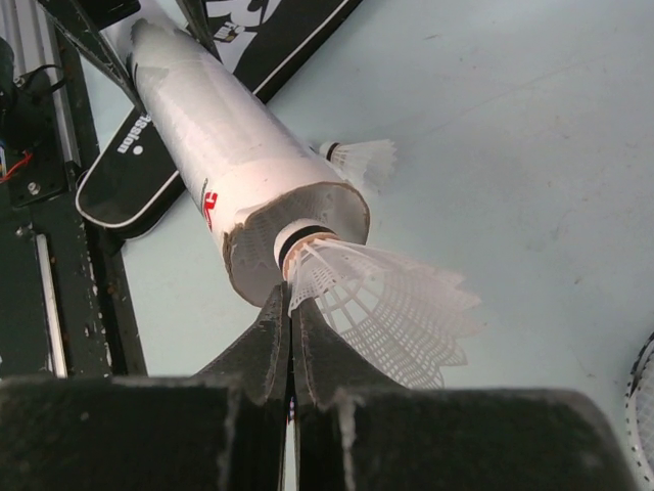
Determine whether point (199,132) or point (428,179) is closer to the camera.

Point (199,132) is closest.

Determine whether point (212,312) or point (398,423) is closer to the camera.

Point (398,423) is closest.

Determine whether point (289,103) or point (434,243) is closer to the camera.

Point (434,243) is closest.

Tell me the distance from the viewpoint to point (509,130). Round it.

Its depth is about 20 inches.

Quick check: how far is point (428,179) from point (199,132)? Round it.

~13 inches

